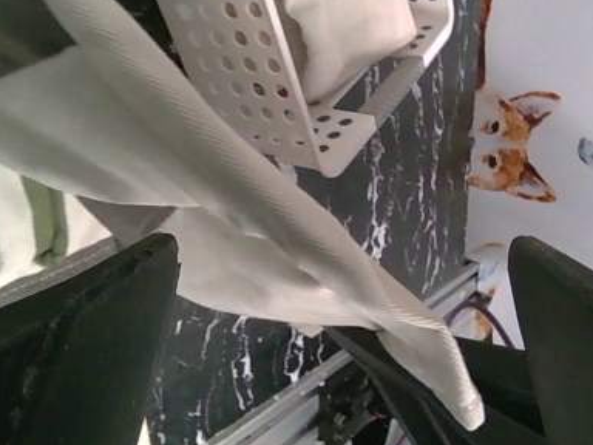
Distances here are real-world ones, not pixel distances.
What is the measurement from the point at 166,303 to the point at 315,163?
0.189m

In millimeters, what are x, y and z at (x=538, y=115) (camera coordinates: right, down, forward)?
(320, -141, 769)

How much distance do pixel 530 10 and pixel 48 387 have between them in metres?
0.800

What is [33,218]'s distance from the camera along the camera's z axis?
10.95 inches

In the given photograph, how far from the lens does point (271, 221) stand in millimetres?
137

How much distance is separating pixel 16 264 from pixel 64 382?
0.648ft

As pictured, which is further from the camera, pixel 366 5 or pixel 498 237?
pixel 498 237

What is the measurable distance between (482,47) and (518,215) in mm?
236

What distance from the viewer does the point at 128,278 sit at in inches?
4.80

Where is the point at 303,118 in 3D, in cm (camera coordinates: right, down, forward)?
(0.4, -5.3, 30.6)

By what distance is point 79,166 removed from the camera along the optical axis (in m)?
0.158

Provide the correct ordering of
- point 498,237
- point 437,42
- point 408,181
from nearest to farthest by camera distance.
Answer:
point 437,42
point 408,181
point 498,237

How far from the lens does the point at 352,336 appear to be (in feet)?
0.671

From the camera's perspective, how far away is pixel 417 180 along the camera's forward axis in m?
0.636

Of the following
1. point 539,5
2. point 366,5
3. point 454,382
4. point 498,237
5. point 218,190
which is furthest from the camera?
point 498,237

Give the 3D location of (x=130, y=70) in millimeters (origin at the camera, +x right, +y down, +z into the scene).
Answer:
(-33, -31, 123)

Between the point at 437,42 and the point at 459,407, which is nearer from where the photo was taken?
the point at 459,407

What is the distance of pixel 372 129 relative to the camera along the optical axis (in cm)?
36.7

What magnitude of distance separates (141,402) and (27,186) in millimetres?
174

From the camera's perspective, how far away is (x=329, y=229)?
141 mm

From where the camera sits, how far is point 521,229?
31.85 inches

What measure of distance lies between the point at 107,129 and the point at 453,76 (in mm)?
599

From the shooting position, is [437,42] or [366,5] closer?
[366,5]
